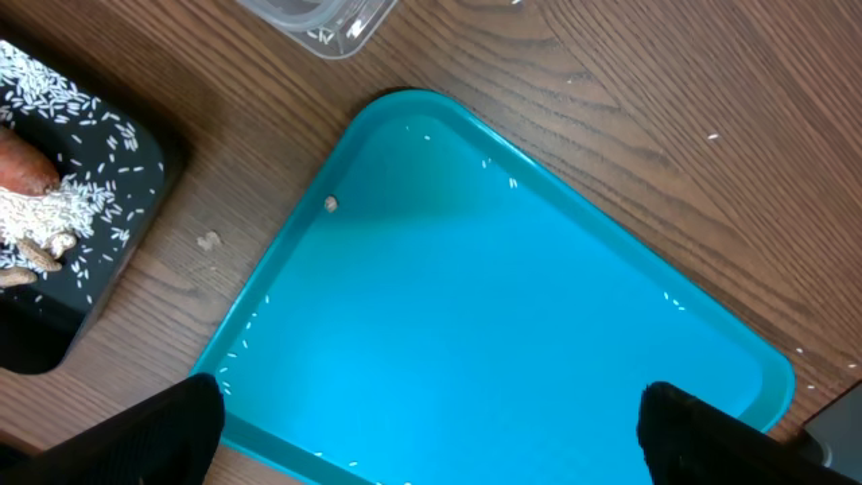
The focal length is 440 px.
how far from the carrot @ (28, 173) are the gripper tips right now The Euclidean distance from the gripper fingertips to the carrot @ (28, 173) is 0.295 m.
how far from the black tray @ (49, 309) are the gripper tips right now The Euclidean distance from the gripper fingertips to the black tray @ (49, 309) is 0.335 m.
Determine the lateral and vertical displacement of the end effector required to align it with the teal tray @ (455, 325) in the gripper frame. In the tool frame, pointing the fingers straight at the teal tray @ (455, 325) calls for a shift of 0.018 m right and 0.126 m down.
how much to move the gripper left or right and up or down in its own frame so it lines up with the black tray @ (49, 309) The sideways and vertical offset from the gripper's axis to the black tray @ (49, 309) is 0.266 m left and 0.101 m down.
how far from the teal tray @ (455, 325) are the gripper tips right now The Euclidean distance from the gripper fingertips to the teal tray @ (455, 325) is 0.233 m.
